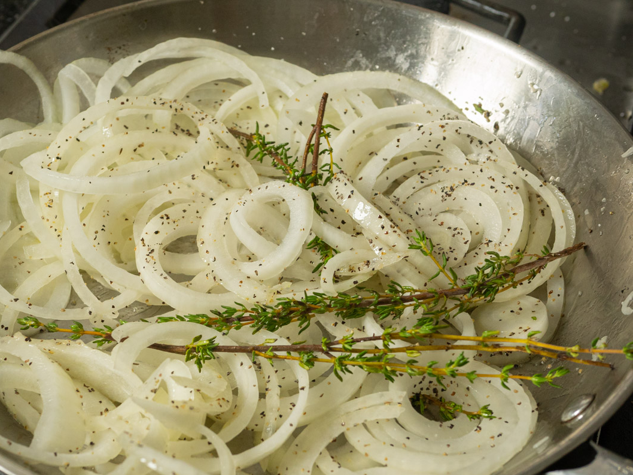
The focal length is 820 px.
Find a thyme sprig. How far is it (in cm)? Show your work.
Pixel: (382, 302)
Opposite edges: (158, 321), (584, 246)
Apparent size = sqrt((584 - 158)**2 + (321 - 246)**2) = 433 px
Real size ~ 15.0 cm
Depth = focal length * real size / apparent size = 820 * 15.0 / 433 = 28.4 cm
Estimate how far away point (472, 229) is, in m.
0.320
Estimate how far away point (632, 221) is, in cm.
30.5
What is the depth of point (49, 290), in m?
0.323
